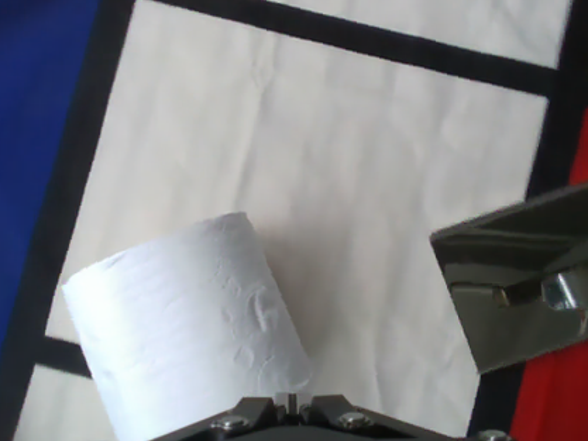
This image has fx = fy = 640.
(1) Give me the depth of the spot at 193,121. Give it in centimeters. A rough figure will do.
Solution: 44 cm
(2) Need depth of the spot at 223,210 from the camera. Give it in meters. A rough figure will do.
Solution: 0.44 m
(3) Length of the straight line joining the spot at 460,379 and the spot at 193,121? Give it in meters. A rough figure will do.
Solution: 0.25 m
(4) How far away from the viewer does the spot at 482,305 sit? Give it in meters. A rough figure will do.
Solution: 0.43 m
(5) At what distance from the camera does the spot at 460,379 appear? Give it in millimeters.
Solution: 429 mm
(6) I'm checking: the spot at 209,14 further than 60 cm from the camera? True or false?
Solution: False
